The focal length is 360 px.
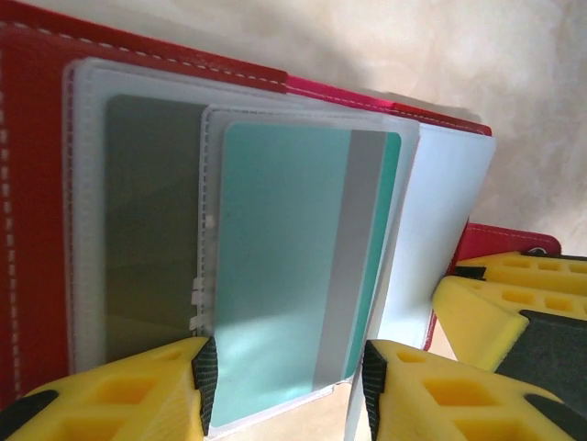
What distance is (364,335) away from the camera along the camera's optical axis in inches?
5.14

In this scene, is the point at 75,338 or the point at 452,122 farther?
the point at 452,122

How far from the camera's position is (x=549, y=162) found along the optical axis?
193 millimetres

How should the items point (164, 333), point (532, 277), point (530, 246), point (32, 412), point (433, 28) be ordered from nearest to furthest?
point (32, 412) → point (164, 333) → point (433, 28) → point (532, 277) → point (530, 246)

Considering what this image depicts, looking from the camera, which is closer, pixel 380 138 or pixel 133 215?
pixel 133 215

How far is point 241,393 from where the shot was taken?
0.103 m

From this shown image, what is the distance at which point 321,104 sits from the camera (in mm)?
94

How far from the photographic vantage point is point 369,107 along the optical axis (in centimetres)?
10.6

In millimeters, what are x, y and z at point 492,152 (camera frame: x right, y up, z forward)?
(82, 29, 143)

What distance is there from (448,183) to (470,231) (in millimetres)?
38

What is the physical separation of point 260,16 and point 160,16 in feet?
0.077

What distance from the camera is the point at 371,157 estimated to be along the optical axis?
0.339ft

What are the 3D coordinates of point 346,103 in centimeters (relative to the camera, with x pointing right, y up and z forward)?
(1.6, 3.3, 10.0)

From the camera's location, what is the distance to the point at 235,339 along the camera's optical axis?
0.095 meters

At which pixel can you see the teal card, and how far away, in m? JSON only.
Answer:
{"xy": [284, 265], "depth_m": 0.097}

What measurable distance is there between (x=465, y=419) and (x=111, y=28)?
91mm

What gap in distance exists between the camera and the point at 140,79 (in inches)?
2.66

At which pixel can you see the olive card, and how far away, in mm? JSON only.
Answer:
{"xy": [151, 229], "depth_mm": 75}

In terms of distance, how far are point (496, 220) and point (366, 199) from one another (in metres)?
0.108
